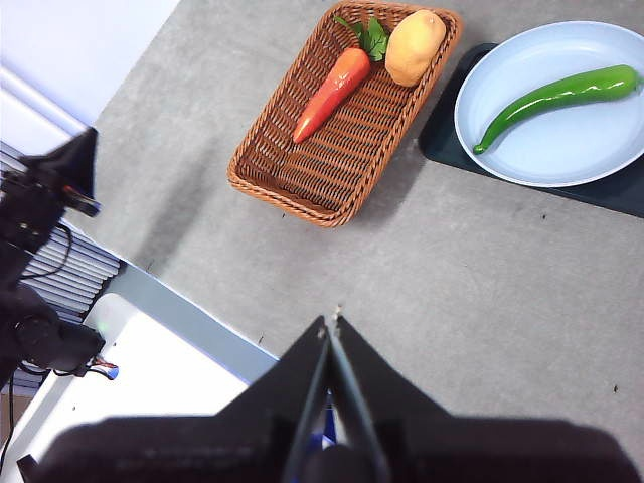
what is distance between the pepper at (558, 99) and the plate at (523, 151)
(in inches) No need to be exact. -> approximately 2 in
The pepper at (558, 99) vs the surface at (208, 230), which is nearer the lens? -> the pepper at (558, 99)
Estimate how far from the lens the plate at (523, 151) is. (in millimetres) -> approximately 474 mm
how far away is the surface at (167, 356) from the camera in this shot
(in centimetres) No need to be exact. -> approximately 56 cm
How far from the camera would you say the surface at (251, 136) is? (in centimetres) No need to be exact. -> approximately 56 cm
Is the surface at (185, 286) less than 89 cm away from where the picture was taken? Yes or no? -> yes
